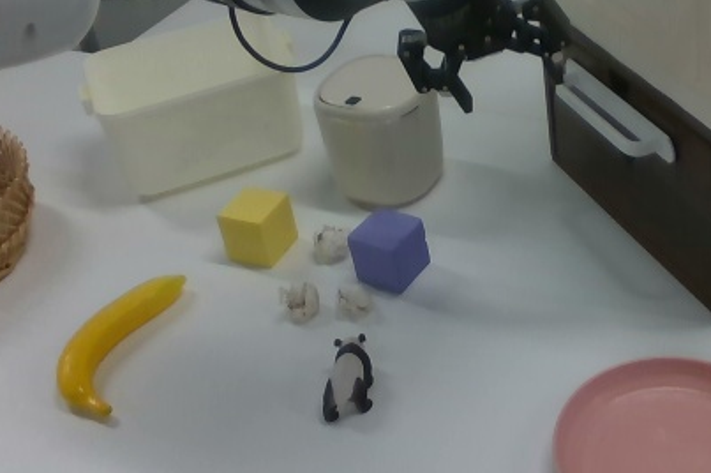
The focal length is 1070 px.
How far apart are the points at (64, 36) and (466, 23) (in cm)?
36.3
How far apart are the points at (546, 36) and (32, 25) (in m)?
0.480
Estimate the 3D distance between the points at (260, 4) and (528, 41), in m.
0.255
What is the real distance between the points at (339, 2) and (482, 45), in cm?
20.9
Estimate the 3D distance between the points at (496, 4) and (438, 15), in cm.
5.3
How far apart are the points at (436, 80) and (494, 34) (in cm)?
8.5
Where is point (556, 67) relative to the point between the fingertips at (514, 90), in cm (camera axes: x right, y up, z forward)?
3.6, 1.8, -3.4
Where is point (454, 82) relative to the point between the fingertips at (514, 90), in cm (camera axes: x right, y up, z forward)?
-5.6, 0.7, -1.1
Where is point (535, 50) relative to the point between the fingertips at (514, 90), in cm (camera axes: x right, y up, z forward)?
1.4, 3.2, -5.8
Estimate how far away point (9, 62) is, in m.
0.605
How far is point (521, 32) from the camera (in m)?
0.946
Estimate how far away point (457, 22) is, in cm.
88.3
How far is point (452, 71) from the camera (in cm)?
95.5
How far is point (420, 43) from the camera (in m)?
0.947
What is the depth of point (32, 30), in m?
0.593
